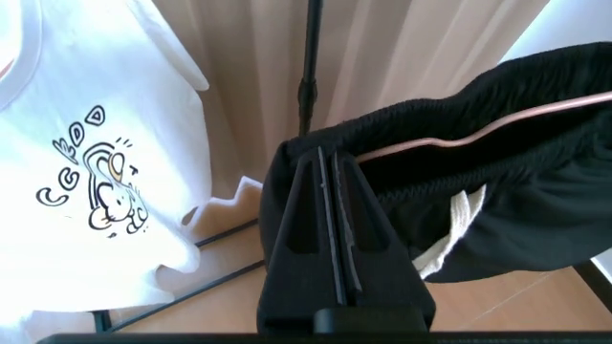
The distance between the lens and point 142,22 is 46.6cm.
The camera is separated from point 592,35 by 100.6cm.
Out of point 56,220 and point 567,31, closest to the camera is point 56,220.
